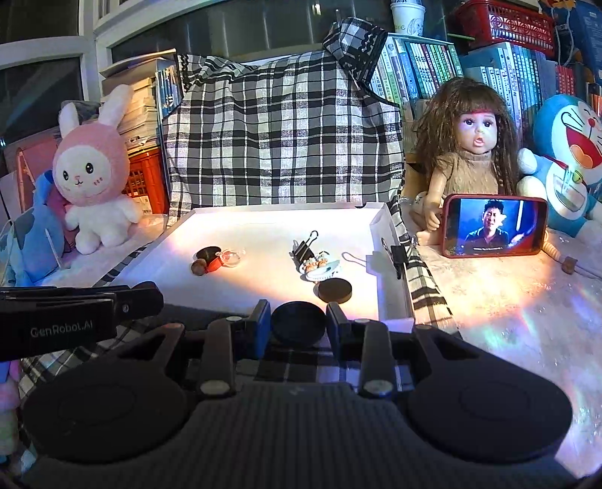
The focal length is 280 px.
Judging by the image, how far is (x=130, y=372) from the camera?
55 mm

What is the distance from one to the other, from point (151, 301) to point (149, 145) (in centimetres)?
41.7

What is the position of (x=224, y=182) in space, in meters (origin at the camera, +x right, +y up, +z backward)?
(-0.119, 0.091, -0.441)

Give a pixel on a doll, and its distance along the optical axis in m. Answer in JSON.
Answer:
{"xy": [472, 151], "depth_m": 0.316}

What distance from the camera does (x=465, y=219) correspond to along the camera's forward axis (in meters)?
0.295

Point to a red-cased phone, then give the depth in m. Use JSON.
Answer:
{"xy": [495, 226], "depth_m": 0.290}

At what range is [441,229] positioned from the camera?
317mm

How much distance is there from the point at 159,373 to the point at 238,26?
2.782 ft

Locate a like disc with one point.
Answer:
(298,325)

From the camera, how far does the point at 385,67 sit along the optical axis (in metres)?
0.421

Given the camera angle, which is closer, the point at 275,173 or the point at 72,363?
the point at 72,363

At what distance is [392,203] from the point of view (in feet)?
1.269

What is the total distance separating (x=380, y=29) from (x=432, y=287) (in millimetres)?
339

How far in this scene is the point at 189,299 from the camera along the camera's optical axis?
28.5 centimetres

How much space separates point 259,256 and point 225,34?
0.683 meters

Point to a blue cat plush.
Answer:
[568, 158]

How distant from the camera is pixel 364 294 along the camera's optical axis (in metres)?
0.268

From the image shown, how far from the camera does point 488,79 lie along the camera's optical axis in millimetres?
346

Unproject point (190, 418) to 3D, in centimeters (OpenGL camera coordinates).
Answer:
(-2.1, -3.5, -4.4)

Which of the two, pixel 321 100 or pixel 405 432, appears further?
pixel 321 100

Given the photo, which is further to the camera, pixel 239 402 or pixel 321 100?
pixel 321 100
